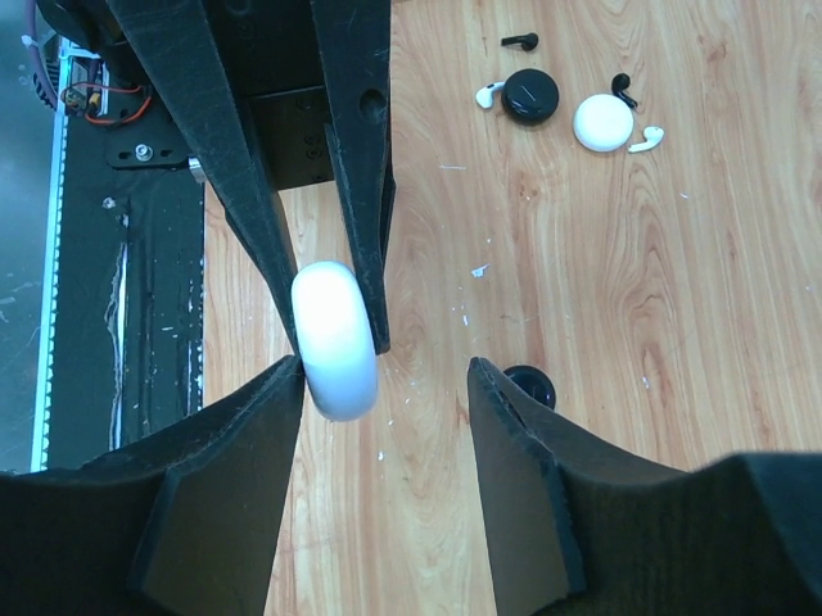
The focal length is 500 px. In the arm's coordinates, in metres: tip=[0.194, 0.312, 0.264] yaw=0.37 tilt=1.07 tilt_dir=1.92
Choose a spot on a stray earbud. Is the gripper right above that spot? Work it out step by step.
Stray earbud: at (620, 82)
Going straight down, the gripper lands at: (386, 392)
Offset right in the picture ≈ 0.202 m
Offset up in the picture ≈ 0.266 m
Picture right, in the arm's axes = (cos(yaw), sin(yaw)) = (cos(0.37), sin(0.37)) = (0.932, 0.362)
Picture up, in the arm's axes = (-sin(yaw), cos(yaw)) = (-0.362, 0.932)
Move = offset right · picture right + offset up · picture up = 0.202 · (0.932, 0.362) + 0.266 · (-0.362, 0.932) = (0.092, 0.321) m
Target = tip + move = (0.194, 0.312) + (0.092, 0.321) = (0.286, 0.633) m
Distance to move = √(0.092² + 0.321²) = 0.334 m
Lined up (within 0.02 m)? 0.334 ≥ 0.02, so no
